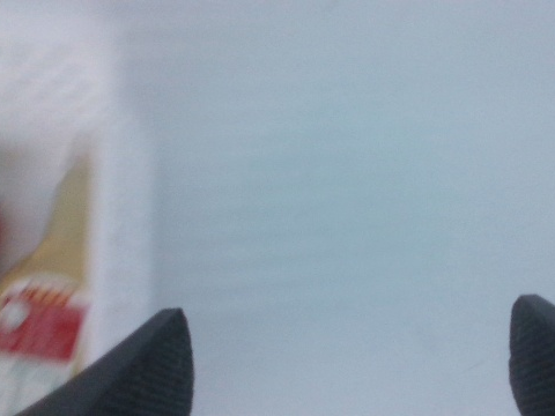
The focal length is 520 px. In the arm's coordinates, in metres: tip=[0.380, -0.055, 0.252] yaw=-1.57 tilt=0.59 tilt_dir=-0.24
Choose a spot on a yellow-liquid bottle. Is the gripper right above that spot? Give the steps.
Yellow-liquid bottle: at (49, 288)
Going straight down, the gripper lands at: (294, 328)
Offset right in the picture ≈ -0.125 m
Offset up in the picture ≈ 0.024 m
Picture right, in the arm's axes = (cos(yaw), sin(yaw)) = (cos(-1.57), sin(-1.57)) = (0.001, -1.000)
Picture up, in the arm's axes = (-sin(yaw), cos(yaw)) = (1.000, 0.001)
Move = offset right × picture right + offset up × picture up = -0.125 × (0.001, -1.000) + 0.024 × (1.000, 0.001) = (0.024, 0.125) m
Target = tip + move = (0.380, -0.055) + (0.024, 0.125) = (0.404, 0.070) m
Length of the move = √(0.024² + 0.125²) = 0.127 m
Lined up (within 0.02 m)? 0.127 ≥ 0.02, so no
